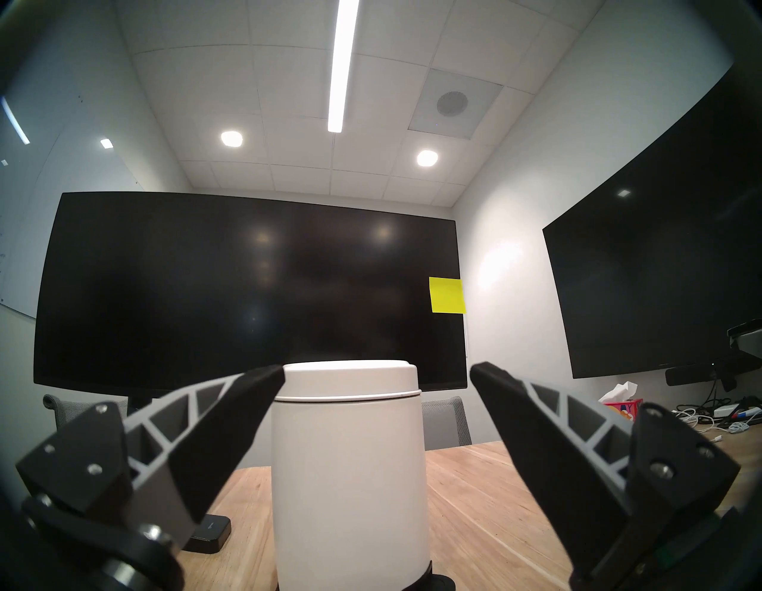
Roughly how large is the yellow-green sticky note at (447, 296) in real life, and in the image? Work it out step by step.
Physical span ≈ 7.2 cm
Endpoints: (446, 278), (448, 313)
Span in the image = √((448 - 446)² + (313 - 278)²) = 35 px
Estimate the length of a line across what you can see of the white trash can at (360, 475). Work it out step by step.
Physical span ≈ 15.2 cm
Endpoints: (271, 480), (426, 473)
Span in the image = √((426 - 271)² + (480 - 473)²) = 155 px
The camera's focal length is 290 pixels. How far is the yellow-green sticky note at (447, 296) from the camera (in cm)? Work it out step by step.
Distance = focal length × physical span / span in the image = 290 × 7.2 / 35 = 59.7 cm
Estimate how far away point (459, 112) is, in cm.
224.0
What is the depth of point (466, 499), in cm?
54.4
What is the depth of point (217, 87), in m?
1.914
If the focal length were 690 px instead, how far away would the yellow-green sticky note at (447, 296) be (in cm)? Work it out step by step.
Distance = focal length × physical span / span in the image = 690 × 7.2 / 35 = 141.9 cm
